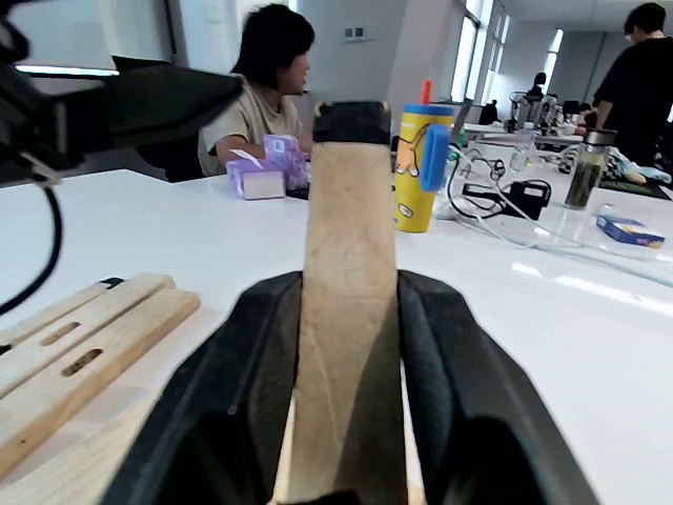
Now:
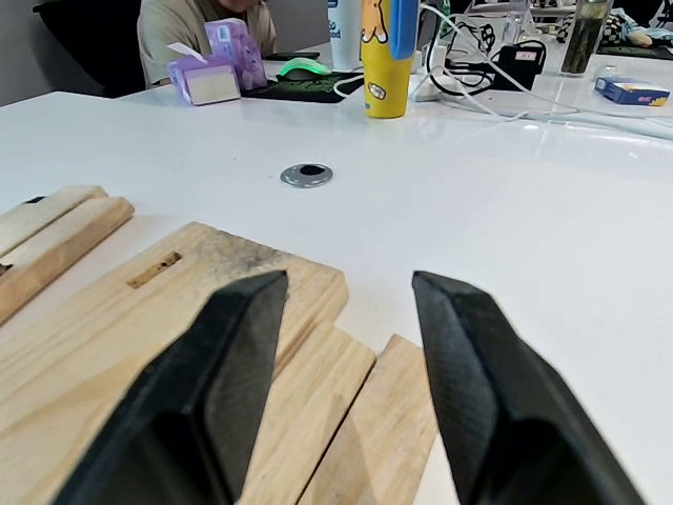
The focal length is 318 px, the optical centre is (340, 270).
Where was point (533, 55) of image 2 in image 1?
[540, 192]
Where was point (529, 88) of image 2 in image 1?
[536, 219]
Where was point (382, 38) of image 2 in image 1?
[414, 173]
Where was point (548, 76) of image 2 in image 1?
[552, 206]
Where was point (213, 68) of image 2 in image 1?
[267, 173]
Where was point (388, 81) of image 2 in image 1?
[416, 205]
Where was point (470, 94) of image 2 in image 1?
[483, 218]
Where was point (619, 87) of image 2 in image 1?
[619, 228]
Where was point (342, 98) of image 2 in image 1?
hidden
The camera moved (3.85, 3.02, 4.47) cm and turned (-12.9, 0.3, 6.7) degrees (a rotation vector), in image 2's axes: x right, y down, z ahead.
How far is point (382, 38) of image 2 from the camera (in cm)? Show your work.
In image 1: (414, 173)
Lens distortion: small
With the camera's turn undone = (414, 173) rotated by (12.9, -0.3, -6.7) degrees = (402, 79)
Disparity in y = 79 - 38 = 41 px
Pixels from centre = 79 - 270 = -191 px
Depth = (focal length × move down - pixels from centre × move ahead) / disparity = (318 × 3.02 - (-191) × 4.47) / 41 = (960.36 - (-853.77)) / 41 = 1814.13 / 41 = 44.2 cm
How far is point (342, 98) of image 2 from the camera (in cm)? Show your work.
In image 1: hidden, so can't triangulate
Estimated depth ≈ 61.9 cm
